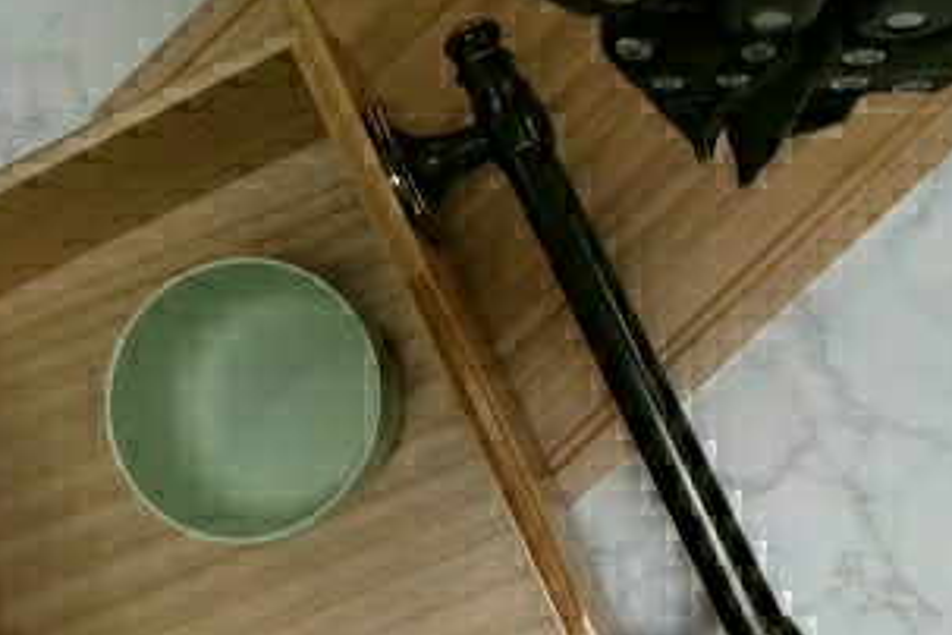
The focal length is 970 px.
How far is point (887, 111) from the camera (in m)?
0.45
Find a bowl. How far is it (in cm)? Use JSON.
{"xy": [252, 378], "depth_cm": 43.0}
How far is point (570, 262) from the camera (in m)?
0.37
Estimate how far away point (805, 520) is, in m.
0.44
